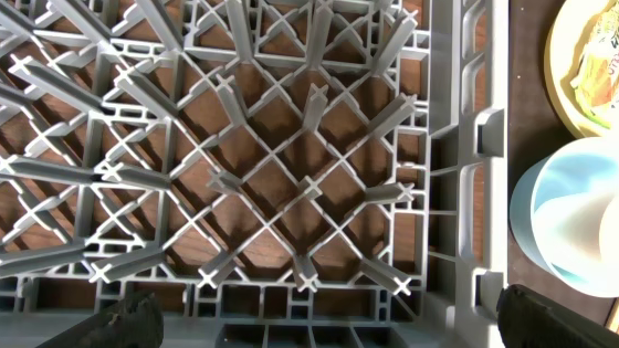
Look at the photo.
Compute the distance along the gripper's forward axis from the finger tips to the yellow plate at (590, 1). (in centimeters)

29cm

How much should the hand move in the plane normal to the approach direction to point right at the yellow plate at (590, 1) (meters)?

right by 0.24m, then up by 0.08m

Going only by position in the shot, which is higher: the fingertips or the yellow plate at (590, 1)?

the yellow plate at (590, 1)

